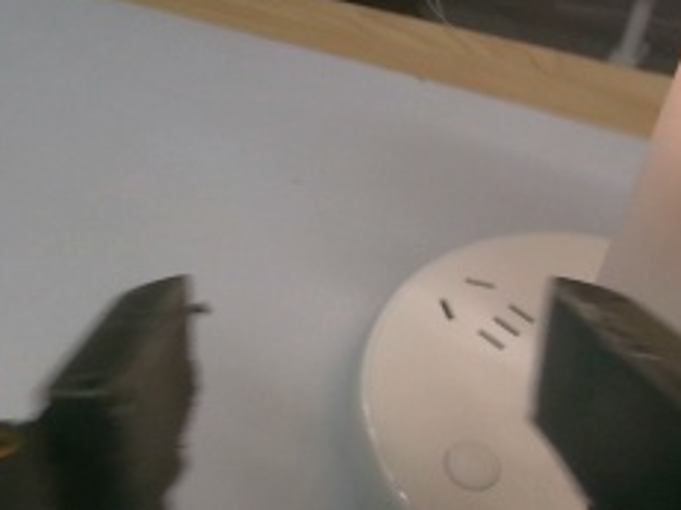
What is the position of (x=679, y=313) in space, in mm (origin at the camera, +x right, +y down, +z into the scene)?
(54, 9, 104)

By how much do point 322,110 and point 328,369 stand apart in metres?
0.14

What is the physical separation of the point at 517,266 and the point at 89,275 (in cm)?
14.5

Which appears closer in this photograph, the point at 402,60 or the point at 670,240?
the point at 670,240

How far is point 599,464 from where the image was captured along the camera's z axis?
3.35 inches

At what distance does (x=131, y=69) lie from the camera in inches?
12.92

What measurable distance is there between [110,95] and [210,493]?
216 millimetres

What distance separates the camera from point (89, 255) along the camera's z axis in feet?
0.76

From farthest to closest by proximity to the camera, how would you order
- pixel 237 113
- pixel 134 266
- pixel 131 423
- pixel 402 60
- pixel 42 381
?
pixel 402 60
pixel 237 113
pixel 134 266
pixel 42 381
pixel 131 423

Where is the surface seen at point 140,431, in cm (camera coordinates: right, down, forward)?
(-2.3, 2.0, 7.0)

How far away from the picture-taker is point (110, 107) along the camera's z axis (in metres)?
0.30

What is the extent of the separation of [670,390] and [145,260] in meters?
0.19

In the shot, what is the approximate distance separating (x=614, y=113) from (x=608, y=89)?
25mm

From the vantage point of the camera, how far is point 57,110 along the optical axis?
0.985 feet

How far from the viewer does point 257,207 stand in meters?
0.25

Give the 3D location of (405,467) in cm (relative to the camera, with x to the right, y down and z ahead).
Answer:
(1.4, 4.8, 14.3)

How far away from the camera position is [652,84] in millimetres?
353

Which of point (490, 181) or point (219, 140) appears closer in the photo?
point (490, 181)

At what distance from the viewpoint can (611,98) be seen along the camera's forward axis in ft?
1.12

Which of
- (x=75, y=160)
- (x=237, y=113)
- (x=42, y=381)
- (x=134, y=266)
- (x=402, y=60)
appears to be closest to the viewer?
(x=42, y=381)

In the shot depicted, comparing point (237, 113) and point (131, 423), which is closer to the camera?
point (131, 423)

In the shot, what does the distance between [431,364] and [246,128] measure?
0.545 ft

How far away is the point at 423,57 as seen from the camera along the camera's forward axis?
37.2cm
